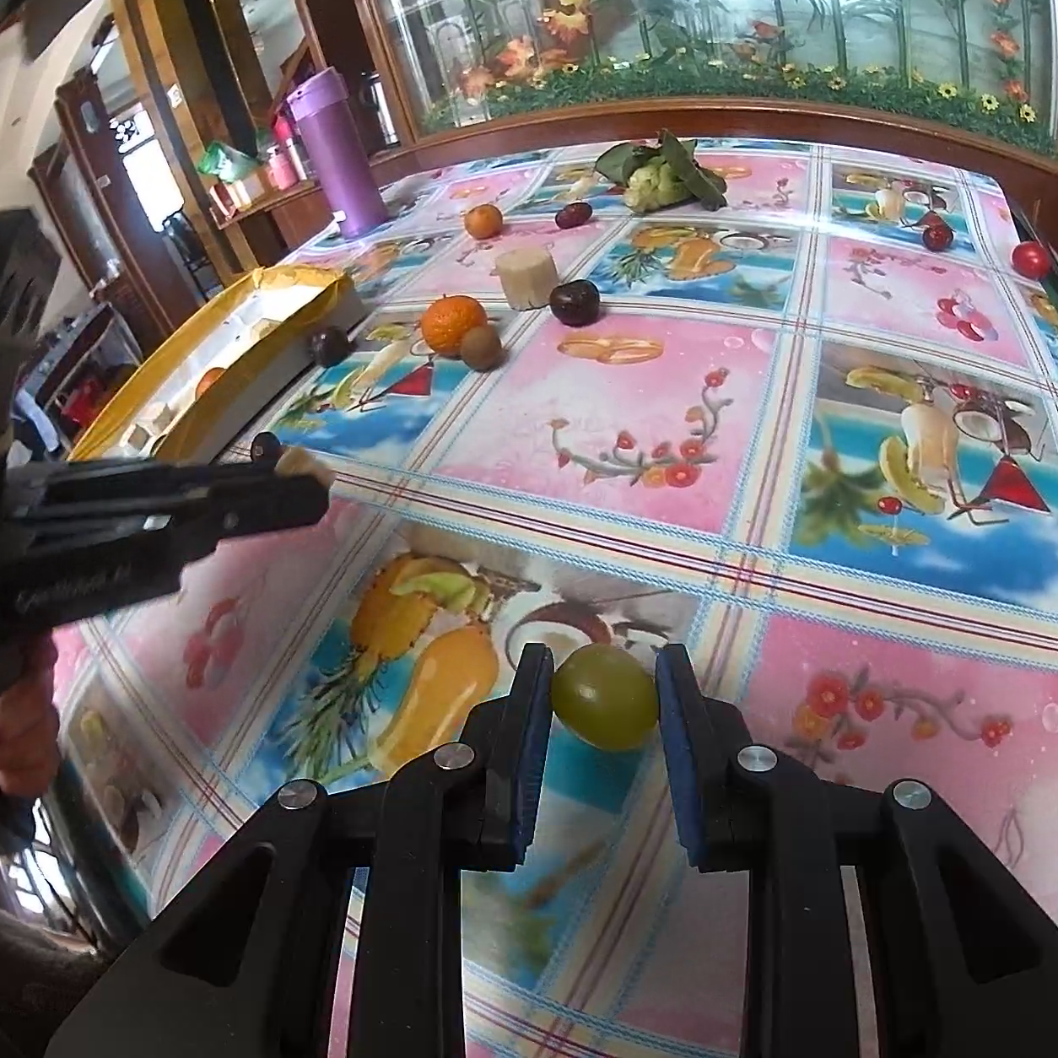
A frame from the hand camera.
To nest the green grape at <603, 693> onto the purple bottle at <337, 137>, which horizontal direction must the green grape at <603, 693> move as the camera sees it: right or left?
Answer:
left
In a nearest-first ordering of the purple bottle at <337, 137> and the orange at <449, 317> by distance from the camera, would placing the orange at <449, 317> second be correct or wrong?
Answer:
wrong
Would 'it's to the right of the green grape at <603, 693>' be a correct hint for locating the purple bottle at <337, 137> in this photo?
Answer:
no
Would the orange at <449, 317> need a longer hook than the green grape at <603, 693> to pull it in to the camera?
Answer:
yes
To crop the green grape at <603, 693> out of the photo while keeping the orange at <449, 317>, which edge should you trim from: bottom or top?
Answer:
bottom
